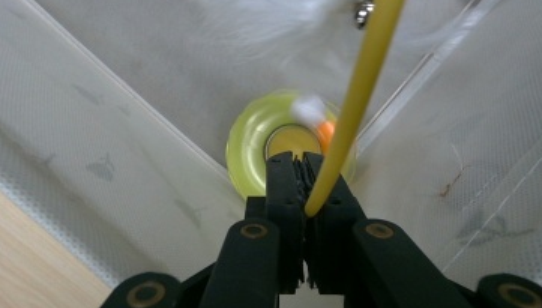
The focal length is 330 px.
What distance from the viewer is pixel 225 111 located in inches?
10.45

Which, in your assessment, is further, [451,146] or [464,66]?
[464,66]

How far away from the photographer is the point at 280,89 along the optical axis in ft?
0.860

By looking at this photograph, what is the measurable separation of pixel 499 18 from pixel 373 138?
0.112 meters

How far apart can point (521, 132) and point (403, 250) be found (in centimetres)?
8.2

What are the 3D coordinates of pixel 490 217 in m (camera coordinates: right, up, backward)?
(0.067, -0.019, -0.100)

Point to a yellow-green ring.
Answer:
(251, 147)

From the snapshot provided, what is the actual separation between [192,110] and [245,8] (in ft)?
0.298

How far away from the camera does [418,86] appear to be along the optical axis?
0.253 m

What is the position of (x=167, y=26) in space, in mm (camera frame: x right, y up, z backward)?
(-83, 102, -262)

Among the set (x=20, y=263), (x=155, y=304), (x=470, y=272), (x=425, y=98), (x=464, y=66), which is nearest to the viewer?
(x=155, y=304)

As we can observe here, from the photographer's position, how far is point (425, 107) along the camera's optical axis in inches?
8.48

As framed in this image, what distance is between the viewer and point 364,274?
6.5 cm

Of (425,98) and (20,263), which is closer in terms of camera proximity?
(425,98)

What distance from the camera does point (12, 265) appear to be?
28.8cm

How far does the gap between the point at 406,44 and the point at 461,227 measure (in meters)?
0.189

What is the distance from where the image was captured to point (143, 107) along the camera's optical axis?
0.265 meters

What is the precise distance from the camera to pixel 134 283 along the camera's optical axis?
0.196 feet

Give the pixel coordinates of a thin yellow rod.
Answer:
(359, 84)
